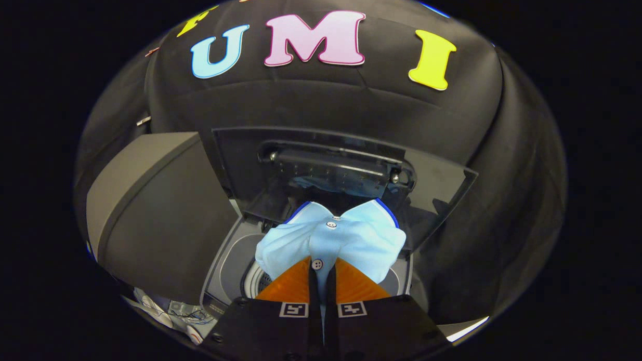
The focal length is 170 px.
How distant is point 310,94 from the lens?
0.53m

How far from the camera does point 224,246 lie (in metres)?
0.28

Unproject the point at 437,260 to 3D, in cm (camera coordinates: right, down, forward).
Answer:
(56.4, 43.5, 59.1)

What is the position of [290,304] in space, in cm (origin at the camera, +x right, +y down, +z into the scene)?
(-1.6, 7.2, 6.3)

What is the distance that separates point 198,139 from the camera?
0.23 meters

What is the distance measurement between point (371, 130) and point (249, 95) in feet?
1.67

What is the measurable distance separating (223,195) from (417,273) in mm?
1011

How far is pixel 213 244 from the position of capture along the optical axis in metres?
0.28

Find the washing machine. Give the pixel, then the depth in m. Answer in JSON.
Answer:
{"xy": [231, 254], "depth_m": 0.264}

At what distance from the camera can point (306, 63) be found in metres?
0.45

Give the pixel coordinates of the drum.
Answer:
(260, 280)

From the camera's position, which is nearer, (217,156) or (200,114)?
(200,114)

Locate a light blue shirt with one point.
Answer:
(351, 239)

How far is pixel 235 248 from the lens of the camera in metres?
0.27

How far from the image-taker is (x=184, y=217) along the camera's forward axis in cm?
21.0

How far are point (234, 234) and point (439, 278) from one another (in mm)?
862

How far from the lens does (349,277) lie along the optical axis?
9.9cm

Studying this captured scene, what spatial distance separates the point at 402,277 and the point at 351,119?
569mm

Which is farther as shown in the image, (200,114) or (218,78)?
(200,114)

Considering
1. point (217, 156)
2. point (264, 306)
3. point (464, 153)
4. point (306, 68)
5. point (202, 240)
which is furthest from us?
point (217, 156)
